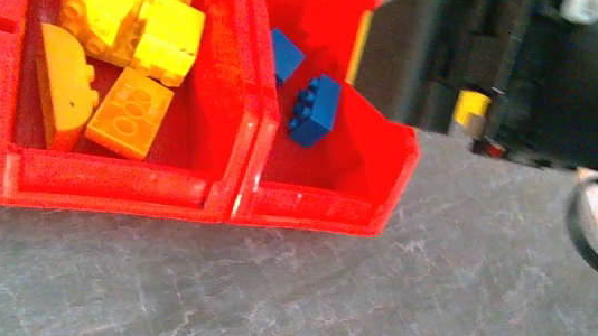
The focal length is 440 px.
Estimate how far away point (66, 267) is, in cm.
22.9
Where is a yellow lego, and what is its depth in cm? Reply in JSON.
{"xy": [166, 53], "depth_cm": 25.6}
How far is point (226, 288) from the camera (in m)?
0.272
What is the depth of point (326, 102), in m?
0.331
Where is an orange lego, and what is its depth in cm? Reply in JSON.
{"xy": [125, 122], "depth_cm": 24.1}
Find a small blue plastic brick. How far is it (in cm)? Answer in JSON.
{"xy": [318, 102], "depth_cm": 32.7}
